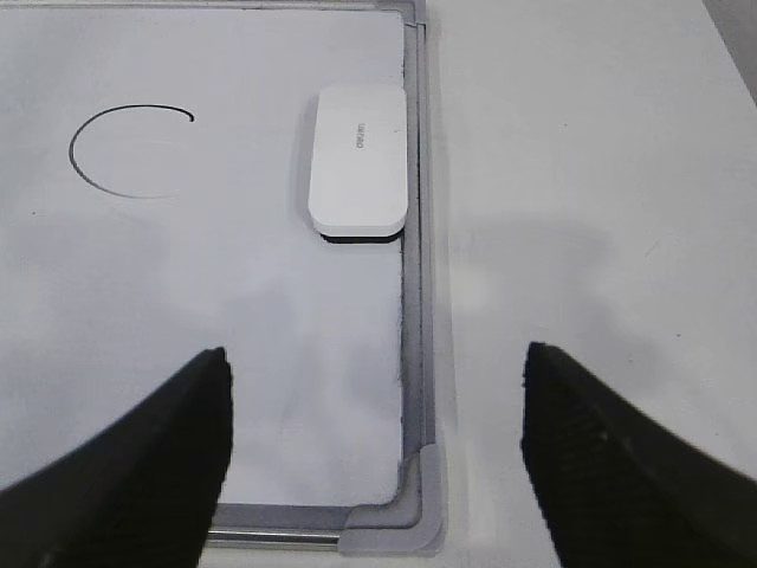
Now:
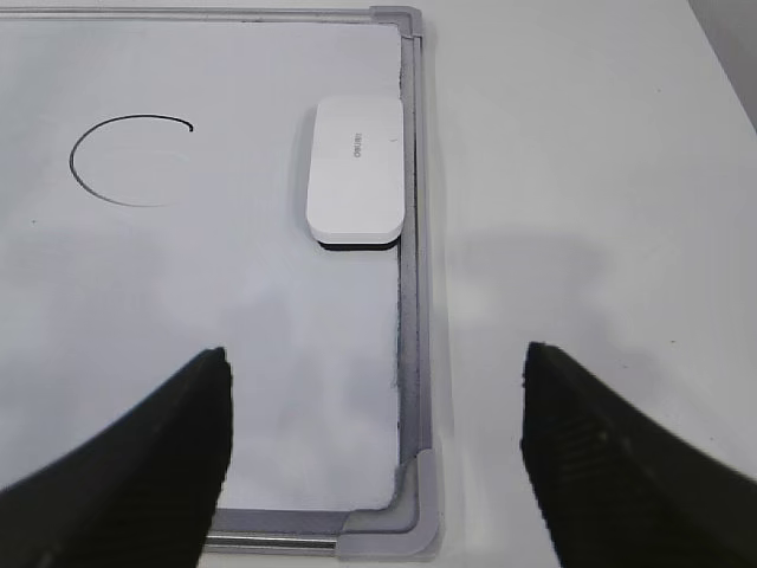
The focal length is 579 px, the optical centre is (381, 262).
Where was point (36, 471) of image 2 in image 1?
[37, 465]
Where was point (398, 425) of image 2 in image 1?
[401, 420]
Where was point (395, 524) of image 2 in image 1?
[398, 520]
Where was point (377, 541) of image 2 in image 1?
[381, 536]
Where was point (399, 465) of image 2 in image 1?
[402, 460]
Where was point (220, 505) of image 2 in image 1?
[223, 500]
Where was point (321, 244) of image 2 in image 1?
[323, 236]
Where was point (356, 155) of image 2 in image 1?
[359, 146]
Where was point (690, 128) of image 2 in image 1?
[697, 118]
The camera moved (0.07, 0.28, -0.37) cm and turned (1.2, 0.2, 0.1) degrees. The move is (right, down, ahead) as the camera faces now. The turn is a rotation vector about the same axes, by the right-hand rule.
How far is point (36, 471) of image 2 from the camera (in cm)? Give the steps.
Match in image 1: (37, 465)
Lens distortion: small
Corrected for the turn = (37, 465) rotated by (-1.2, -0.2, -0.1) degrees = (32, 480)
Shift in y = 480 - 471 = 9 px, too small to triangulate
Depth: about 29.1 cm
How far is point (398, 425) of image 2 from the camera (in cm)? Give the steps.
Match in image 1: (401, 420)
Lens distortion: small
Corrected for the turn = (401, 420) rotated by (-1.2, -0.2, -0.1) degrees = (399, 433)
Shift in y = 433 - 425 = 8 px, too small to triangulate
Depth: about 30.4 cm
